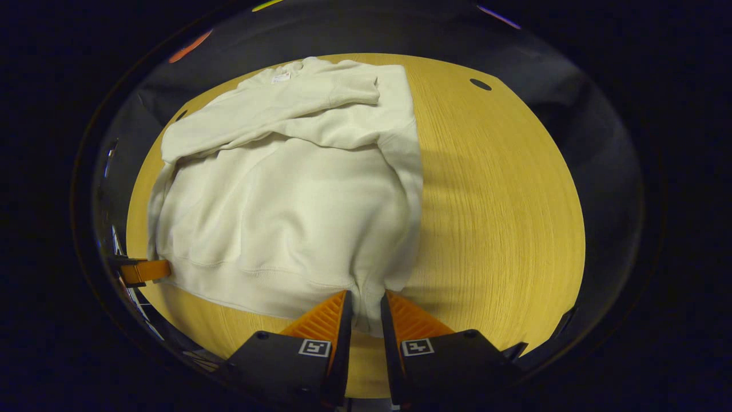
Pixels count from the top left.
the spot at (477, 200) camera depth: 167 mm.
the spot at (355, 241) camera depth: 146 mm.
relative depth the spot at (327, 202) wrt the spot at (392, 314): 61 mm.
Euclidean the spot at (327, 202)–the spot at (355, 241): 47 mm.
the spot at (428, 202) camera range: 167 mm.
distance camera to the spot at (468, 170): 179 mm.
